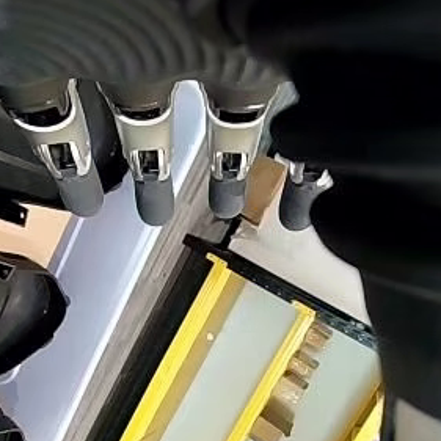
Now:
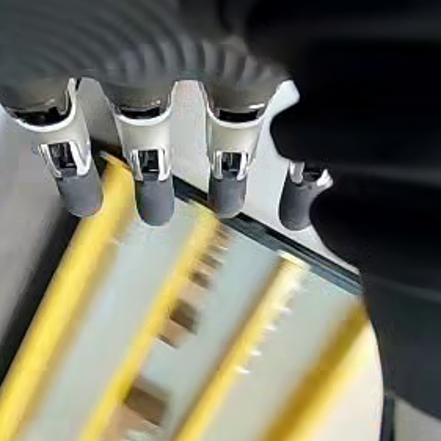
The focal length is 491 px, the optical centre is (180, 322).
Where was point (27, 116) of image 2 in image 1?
on the gripper
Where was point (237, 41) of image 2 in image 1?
on the gripper
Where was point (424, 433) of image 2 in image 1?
on the gripper
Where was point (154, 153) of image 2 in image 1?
on the gripper
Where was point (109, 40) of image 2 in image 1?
on the gripper
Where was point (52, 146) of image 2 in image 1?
on the gripper
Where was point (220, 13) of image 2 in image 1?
on the gripper
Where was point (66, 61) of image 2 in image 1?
on the gripper
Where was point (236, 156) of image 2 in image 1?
on the gripper
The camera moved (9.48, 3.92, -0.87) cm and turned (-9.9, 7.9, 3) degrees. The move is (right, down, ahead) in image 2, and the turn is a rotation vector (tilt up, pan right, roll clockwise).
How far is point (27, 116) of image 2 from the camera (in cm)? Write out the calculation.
Match in image 1: it moves with the camera, so can't triangulate
Depth by eye ≈ 12.8 cm
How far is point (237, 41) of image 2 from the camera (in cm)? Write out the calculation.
Match in image 1: it moves with the camera, so can't triangulate
Depth by eye ≈ 7.0 cm
